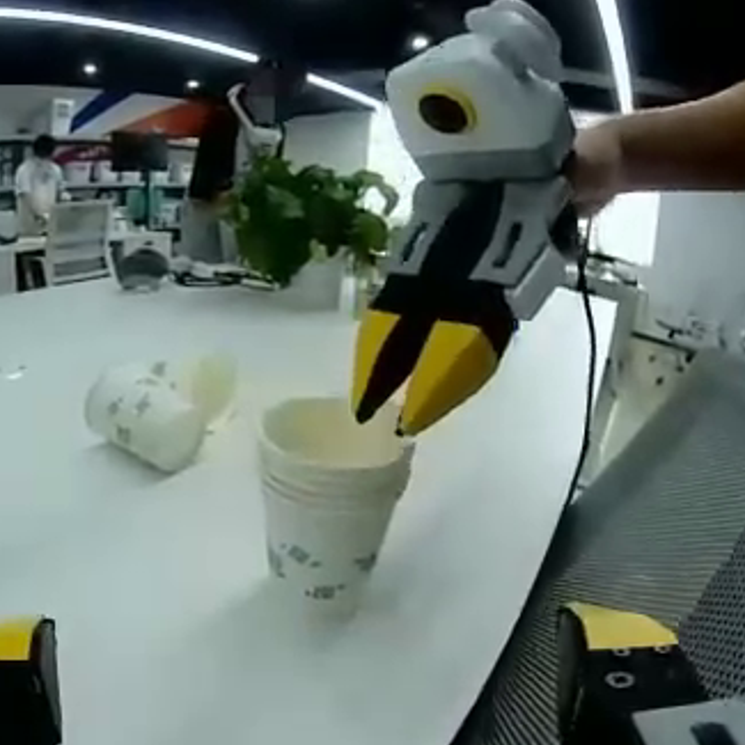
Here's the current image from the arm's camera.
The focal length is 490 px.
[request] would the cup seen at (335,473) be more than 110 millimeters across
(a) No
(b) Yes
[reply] a
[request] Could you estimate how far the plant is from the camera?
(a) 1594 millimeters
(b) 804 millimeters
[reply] b
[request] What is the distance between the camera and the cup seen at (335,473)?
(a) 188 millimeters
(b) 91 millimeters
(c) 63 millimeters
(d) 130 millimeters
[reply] a
